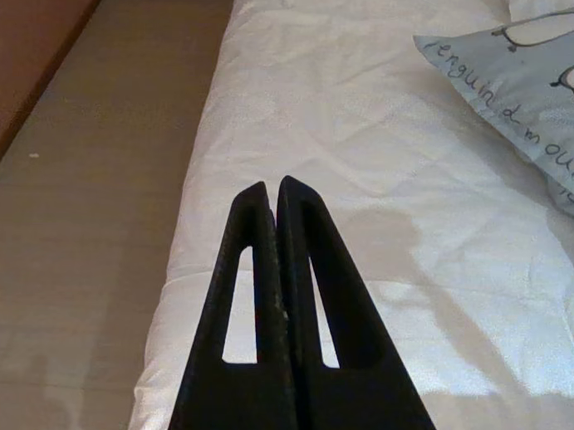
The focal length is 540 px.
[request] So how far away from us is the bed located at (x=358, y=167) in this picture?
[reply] Approx. 68.8 centimeters.
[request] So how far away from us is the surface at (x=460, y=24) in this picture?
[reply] Approx. 98.5 centimeters.
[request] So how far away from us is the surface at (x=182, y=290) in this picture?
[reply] Approx. 57.3 centimeters.
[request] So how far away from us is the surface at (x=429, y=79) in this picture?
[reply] Approx. 85.0 centimeters.
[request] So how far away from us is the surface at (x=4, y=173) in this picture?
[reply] Approx. 146.6 centimeters.
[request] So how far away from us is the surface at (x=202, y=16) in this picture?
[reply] Approx. 212.5 centimeters.
